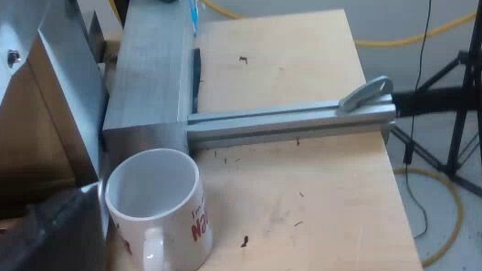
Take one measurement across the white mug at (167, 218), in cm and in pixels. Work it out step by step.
Real size ≈ 12.0 cm
Endpoints: (135, 154), (193, 270)
Apparent size = sqrt((193 - 135)^2 + (270 - 154)^2) = 130 px
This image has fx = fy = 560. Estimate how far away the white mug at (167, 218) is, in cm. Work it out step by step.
Depth = focal length * real size / apparent size = 560 * 12.0 / 130 = 51.7 cm
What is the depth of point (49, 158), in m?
0.528
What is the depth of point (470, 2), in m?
1.516
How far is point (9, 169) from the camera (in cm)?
53.1
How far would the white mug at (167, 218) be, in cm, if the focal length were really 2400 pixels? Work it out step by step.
Depth = focal length * real size / apparent size = 2400 * 12.0 / 130 = 221.5 cm
